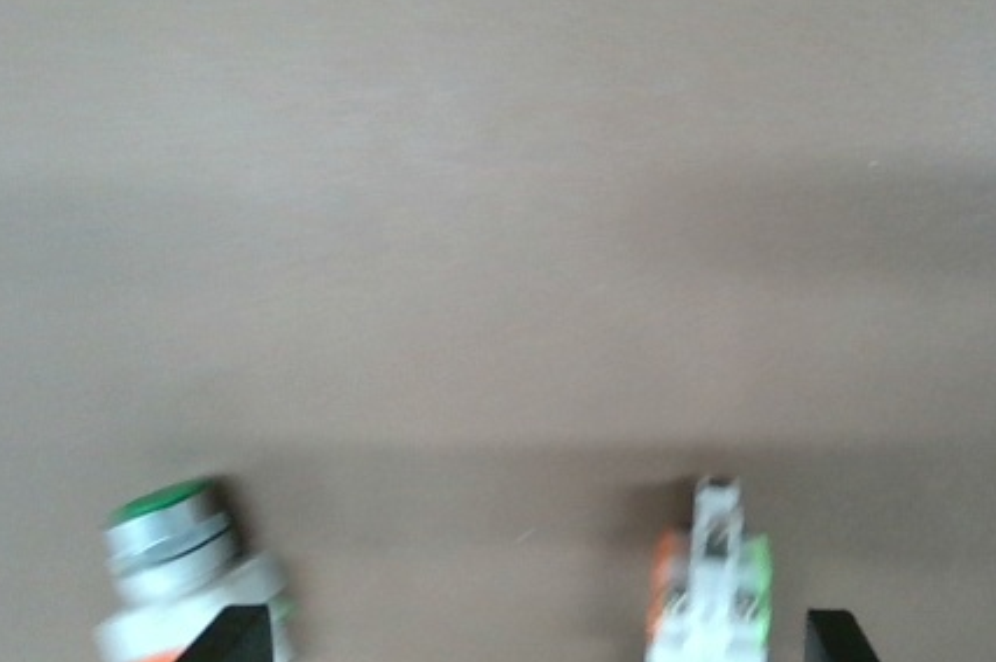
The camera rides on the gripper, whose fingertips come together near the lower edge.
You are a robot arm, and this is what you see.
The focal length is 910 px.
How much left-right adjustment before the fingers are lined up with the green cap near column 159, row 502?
11.7 cm to the left.
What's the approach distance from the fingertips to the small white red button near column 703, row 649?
7.1 cm.
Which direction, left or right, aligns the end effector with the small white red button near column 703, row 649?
Right.
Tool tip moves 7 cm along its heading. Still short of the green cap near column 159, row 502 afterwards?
Yes.
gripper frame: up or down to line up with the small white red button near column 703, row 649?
Down.
